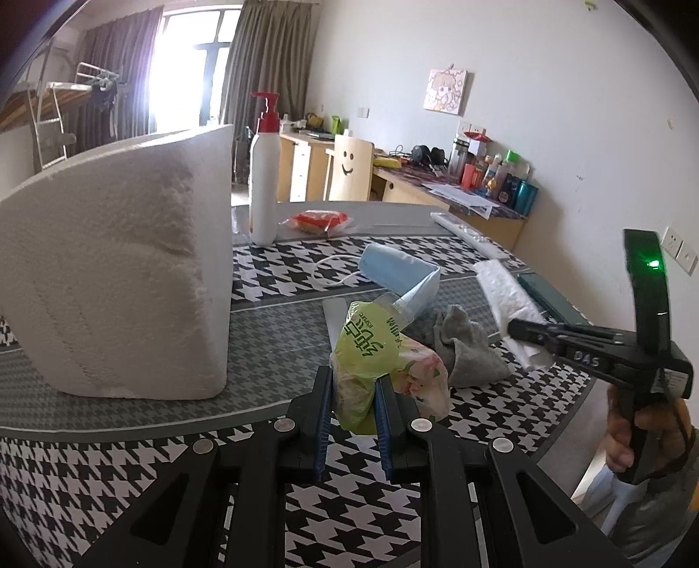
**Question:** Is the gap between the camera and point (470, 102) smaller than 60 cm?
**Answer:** no

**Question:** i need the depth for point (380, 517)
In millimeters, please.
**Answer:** Approximately 121 mm.

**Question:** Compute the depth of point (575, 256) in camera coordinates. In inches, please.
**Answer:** The depth is 32.0 in.

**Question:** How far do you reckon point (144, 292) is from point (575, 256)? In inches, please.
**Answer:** Approximately 49.6 in.

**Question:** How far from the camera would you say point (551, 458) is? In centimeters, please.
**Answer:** Roughly 15.5 cm from the viewpoint.

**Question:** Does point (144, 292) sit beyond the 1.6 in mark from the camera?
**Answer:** yes

